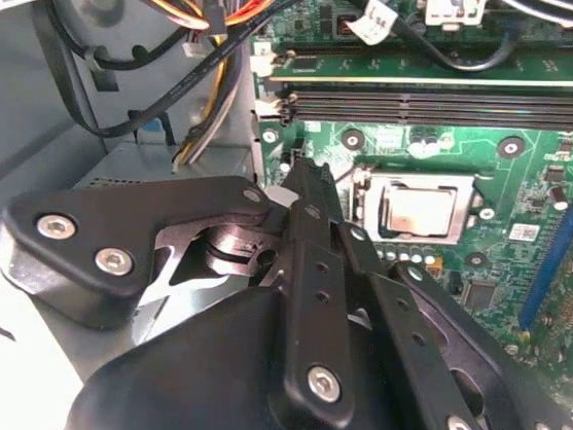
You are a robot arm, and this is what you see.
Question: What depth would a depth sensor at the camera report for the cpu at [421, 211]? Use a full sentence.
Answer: Along the camera's viewing axis, the cpu at [421, 211] is 221mm out.

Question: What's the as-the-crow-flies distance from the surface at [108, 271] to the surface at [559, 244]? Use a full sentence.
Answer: The real-world distance between the surface at [108, 271] and the surface at [559, 244] is approximately 226mm.

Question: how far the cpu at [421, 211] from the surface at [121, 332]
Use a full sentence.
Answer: The real-world distance between the cpu at [421, 211] and the surface at [121, 332] is approximately 181mm.

